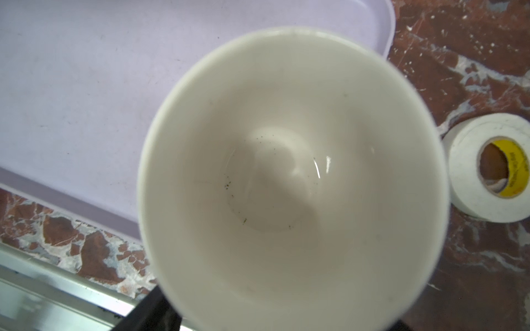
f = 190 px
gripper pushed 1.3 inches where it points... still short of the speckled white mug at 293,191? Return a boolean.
True
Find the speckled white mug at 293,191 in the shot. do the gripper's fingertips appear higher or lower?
The gripper's fingertips are lower in the shot.
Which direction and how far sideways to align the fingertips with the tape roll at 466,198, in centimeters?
The horizontal offset in the image from the tool tip to the tape roll at 466,198 is 15 centimeters to the right.
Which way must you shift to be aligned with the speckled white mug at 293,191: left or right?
The speckled white mug at 293,191 is positioned to the gripper's right.
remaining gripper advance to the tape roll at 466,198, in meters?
Projected onto the approach axis, the distance from the fingertips to the tape roll at 466,198 comes to 0.04 meters.
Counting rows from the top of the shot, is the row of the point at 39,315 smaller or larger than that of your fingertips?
The row number is larger for the point at 39,315.
